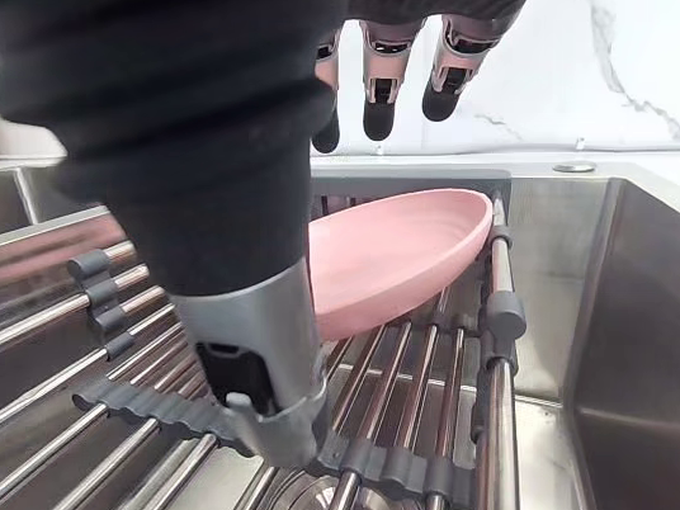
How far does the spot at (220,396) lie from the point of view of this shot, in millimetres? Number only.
72
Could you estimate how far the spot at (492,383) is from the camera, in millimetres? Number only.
124
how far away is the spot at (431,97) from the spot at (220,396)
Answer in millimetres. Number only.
166
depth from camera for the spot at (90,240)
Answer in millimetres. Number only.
266
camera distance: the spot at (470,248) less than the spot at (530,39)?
yes
